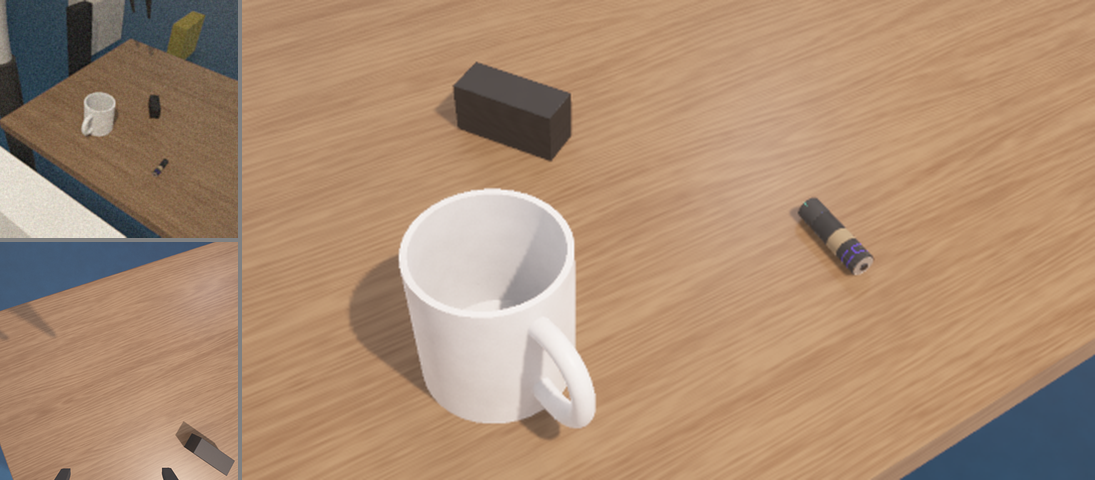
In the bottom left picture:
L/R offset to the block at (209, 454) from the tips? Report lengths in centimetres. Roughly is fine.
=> Right 14 centimetres.
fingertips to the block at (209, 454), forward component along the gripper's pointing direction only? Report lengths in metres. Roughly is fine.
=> 0.17 metres.
